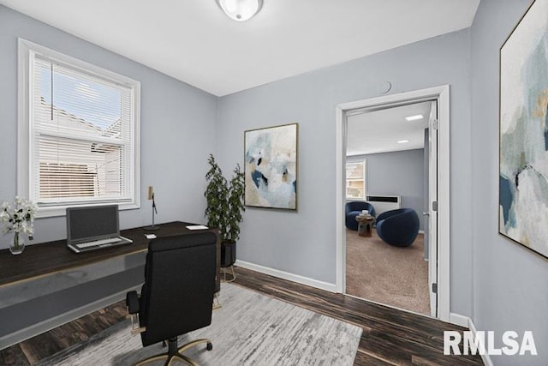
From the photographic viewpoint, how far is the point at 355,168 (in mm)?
8727

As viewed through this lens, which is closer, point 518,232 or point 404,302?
point 518,232

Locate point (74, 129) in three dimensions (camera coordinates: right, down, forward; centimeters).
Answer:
(-192, -51, 224)

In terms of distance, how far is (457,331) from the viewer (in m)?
2.01

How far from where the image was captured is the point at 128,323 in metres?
2.07

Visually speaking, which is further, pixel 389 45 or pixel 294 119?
pixel 294 119

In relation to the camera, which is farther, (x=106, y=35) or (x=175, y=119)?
(x=175, y=119)

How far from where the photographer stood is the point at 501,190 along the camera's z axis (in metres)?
1.37

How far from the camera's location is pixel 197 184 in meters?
3.42

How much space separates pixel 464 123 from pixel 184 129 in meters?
3.14

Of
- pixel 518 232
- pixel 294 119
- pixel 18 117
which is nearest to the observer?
pixel 518 232

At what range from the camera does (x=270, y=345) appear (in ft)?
6.00

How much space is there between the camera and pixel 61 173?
85.5 inches

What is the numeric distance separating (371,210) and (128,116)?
699 centimetres

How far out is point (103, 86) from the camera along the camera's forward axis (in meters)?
2.44

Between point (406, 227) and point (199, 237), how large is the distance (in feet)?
15.6

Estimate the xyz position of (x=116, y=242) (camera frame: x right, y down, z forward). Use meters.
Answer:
(-1.37, 0.51, 2.02)

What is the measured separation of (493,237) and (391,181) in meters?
6.74

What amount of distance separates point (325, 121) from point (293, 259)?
177 centimetres

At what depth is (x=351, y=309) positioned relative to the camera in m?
2.36

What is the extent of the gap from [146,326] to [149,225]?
1726 millimetres

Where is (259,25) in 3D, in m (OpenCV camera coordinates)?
(-0.12, -1.37, 2.03)

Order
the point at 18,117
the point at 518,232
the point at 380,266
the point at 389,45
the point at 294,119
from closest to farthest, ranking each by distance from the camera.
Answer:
the point at 518,232, the point at 18,117, the point at 389,45, the point at 294,119, the point at 380,266
